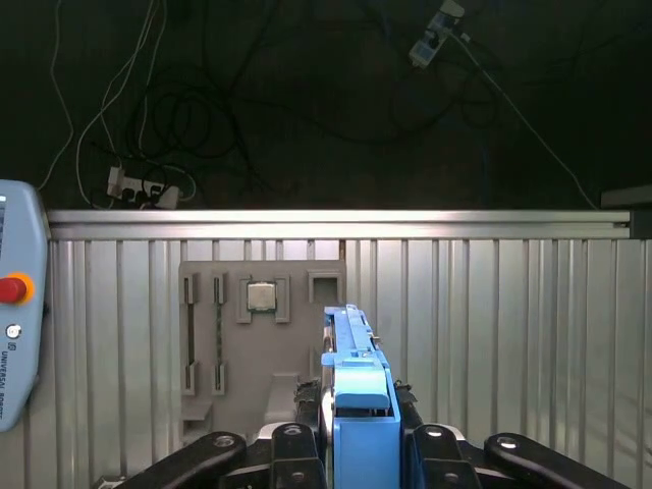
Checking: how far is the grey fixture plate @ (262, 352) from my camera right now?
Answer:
0.497 m
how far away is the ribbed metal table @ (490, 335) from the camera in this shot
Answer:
0.520 m
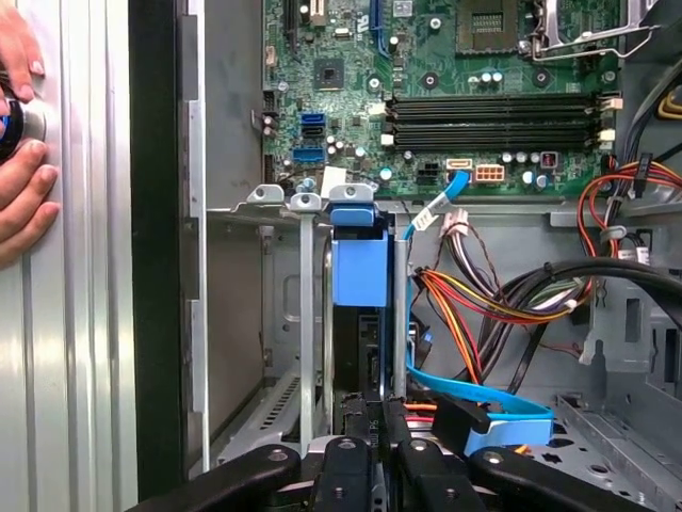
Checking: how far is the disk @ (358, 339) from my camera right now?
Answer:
0.171 m
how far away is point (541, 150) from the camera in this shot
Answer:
0.285 m
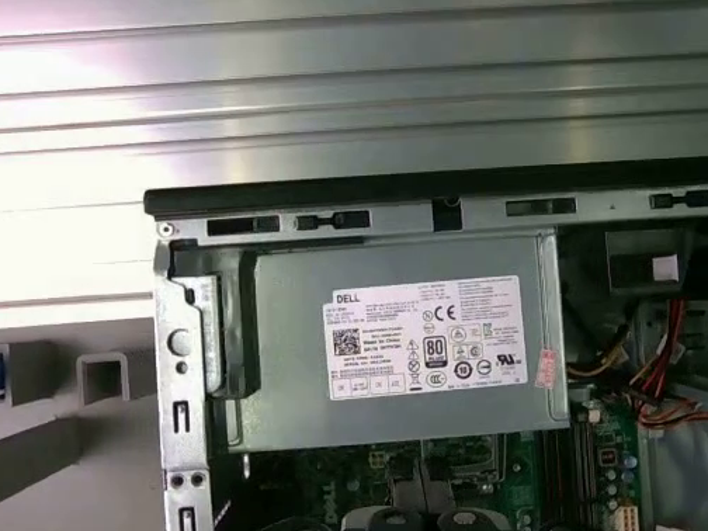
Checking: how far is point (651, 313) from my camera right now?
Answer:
0.346 m
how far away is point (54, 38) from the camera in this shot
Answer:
0.392 m
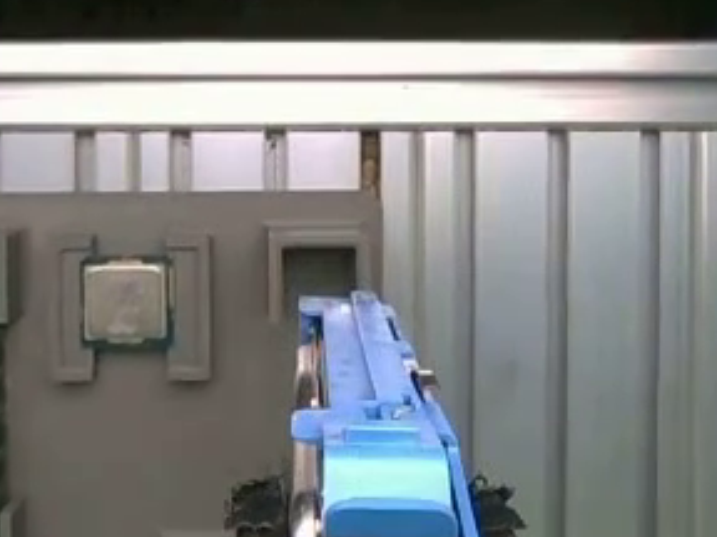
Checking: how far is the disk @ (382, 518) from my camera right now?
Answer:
0.131 m
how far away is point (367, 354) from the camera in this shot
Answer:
0.196 m
